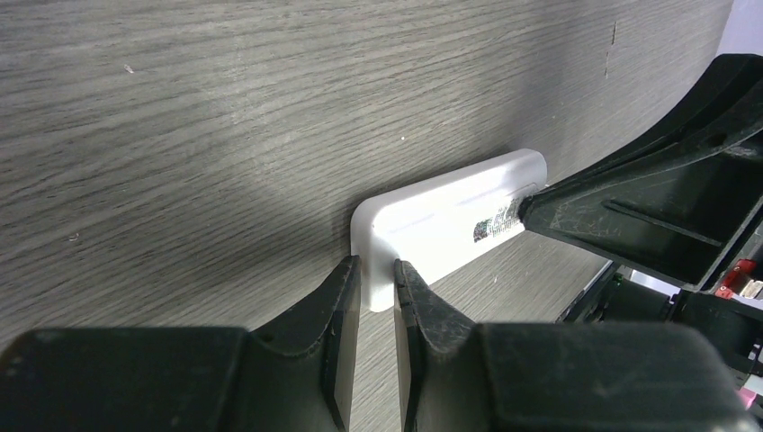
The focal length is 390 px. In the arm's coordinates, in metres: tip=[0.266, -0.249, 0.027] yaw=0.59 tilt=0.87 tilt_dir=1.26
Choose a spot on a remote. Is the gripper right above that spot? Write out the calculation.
Remote: at (450, 216)
Spot straight below the gripper: (373, 264)
Offset right in the picture ≈ 0.038 m
Offset up in the picture ≈ 0.012 m
Picture right, in the arm's axes = (cos(yaw), sin(yaw)) = (cos(0.59), sin(0.59)) = (0.831, 0.556)
Picture up, in the arm's axes = (-sin(yaw), cos(yaw)) = (-0.556, 0.831)
Move = offset right · picture right + offset up · picture up = 0.038 · (0.831, 0.556) + 0.012 · (-0.556, 0.831) = (0.025, 0.031) m
Goal = tip + move = (0.266, -0.249) + (0.025, 0.031) = (0.291, -0.218) m
Length of the move = √(0.025² + 0.031²) = 0.040 m
Lined up (within 0.02 m)? 0.040 ≥ 0.02, so no
